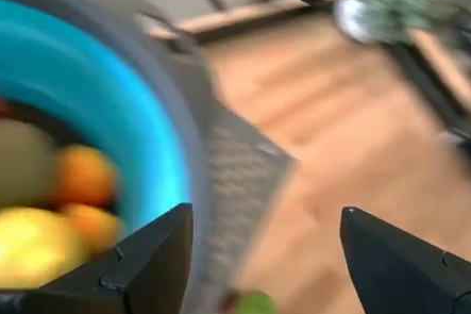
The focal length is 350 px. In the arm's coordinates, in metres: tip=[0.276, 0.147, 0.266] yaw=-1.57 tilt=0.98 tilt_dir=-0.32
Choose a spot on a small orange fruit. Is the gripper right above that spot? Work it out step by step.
Small orange fruit: pixel (97, 224)
Going straight down, the gripper lands at: (218, 261)
Gap right in the picture ~ -0.048 m
Gap up in the picture ~ 0.025 m
Picture right, in the arm's axes = (cos(yaw), sin(yaw)) = (cos(-1.57), sin(-1.57)) = (0.001, -1.000)
Picture up, in the arm's axes = (-sin(yaw), cos(yaw)) = (1.000, 0.001)
Move = gap right * picture right + gap up * picture up = -0.048 * (0.001, -1.000) + 0.025 * (1.000, 0.001) = (0.025, 0.048) m
Goal = tip + move = (0.276, 0.147) + (0.025, 0.048) = (0.301, 0.195) m
Distance to move = sqrt(0.025**2 + 0.048**2) = 0.054 m
Lined up (within 0.02 m)? 0.054 >= 0.02, so no
